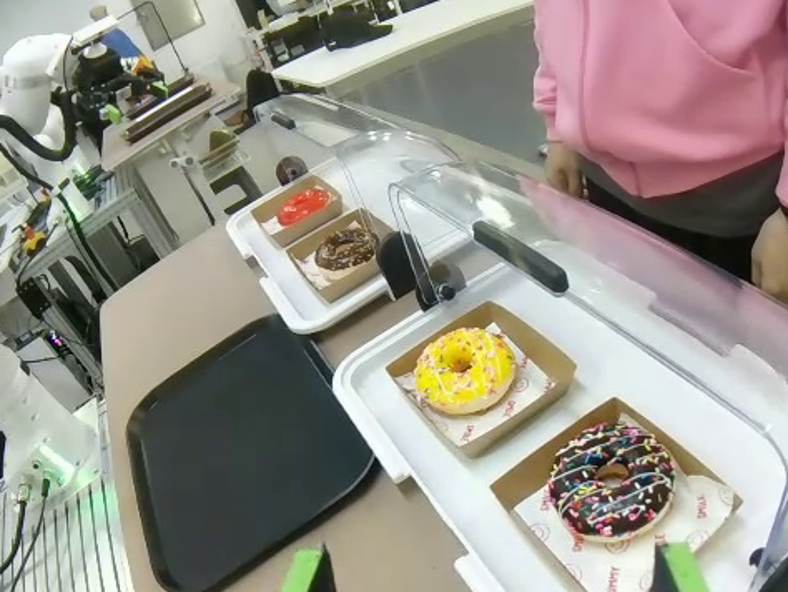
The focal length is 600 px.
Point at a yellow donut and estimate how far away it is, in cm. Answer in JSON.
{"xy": [466, 368], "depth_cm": 56.8}
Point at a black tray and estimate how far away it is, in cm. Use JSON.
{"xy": [245, 448], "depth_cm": 60.9}
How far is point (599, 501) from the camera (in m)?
0.408
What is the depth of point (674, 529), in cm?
41.1
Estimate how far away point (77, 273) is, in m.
2.126
